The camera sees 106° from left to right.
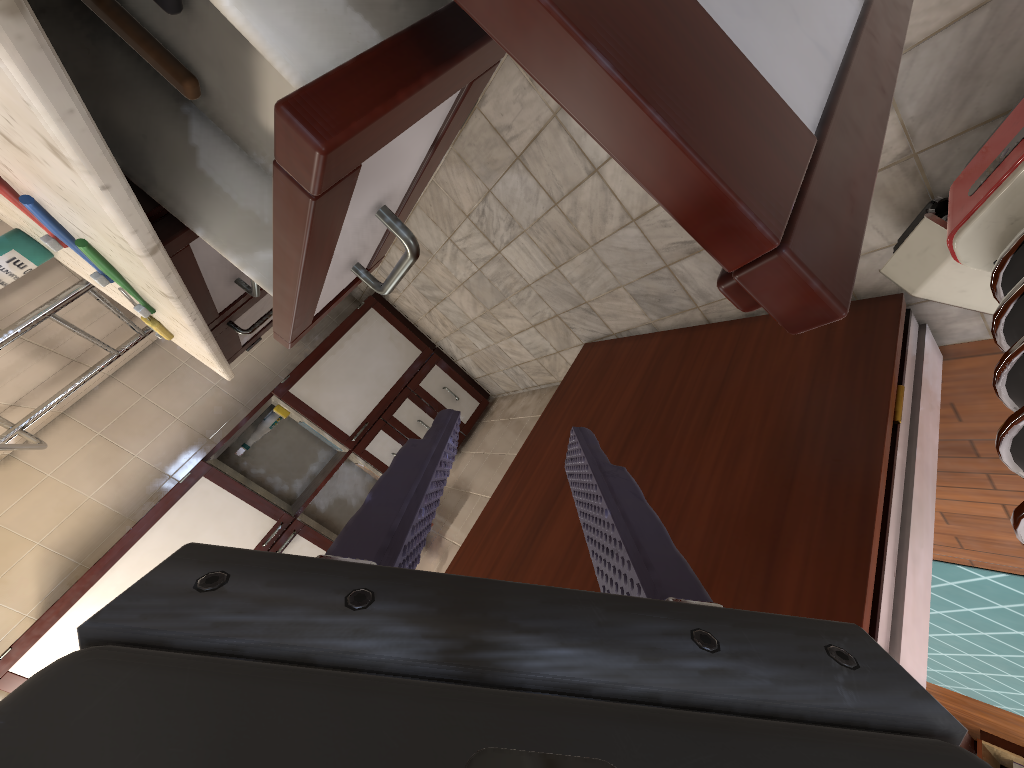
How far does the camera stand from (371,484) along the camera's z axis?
2113 mm

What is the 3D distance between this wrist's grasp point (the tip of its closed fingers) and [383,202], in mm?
184

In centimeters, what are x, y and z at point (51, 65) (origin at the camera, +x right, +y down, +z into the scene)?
(-19.2, -13.3, 16.2)

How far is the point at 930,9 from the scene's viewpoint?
505 mm

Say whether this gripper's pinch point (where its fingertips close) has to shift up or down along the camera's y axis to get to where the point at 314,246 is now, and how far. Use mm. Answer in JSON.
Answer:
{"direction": "up", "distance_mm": 100}

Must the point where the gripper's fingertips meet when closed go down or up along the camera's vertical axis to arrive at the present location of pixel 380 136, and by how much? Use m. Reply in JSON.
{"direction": "up", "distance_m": 0.129}

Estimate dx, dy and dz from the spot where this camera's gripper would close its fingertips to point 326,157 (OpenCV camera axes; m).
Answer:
(-0.064, -0.107, -0.074)

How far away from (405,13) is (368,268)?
27.0 cm

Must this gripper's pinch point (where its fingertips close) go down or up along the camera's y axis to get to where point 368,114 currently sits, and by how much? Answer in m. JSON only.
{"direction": "up", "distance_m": 0.125}

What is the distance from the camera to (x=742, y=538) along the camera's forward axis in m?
0.640

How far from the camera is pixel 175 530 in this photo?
143.6cm

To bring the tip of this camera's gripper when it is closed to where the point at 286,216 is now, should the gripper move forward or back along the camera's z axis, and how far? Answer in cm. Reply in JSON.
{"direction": "back", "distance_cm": 3.0}

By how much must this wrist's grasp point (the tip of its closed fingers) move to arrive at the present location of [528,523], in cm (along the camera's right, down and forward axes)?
(4.0, 31.8, 76.2)

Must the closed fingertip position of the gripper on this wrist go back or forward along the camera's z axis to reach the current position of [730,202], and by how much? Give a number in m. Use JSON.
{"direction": "back", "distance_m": 0.084}

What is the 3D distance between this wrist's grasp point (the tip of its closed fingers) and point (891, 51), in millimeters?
305

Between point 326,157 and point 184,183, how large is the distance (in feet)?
1.116

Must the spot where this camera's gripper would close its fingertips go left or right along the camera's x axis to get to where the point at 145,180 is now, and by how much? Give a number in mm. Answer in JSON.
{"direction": "left", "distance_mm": 321}

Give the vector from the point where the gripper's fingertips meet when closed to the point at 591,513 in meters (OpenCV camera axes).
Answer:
(0.029, 0.019, -0.061)

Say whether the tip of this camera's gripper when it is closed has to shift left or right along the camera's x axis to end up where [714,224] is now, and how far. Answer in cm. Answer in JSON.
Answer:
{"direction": "right", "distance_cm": 6.7}

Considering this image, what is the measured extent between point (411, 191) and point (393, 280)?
0.068 meters
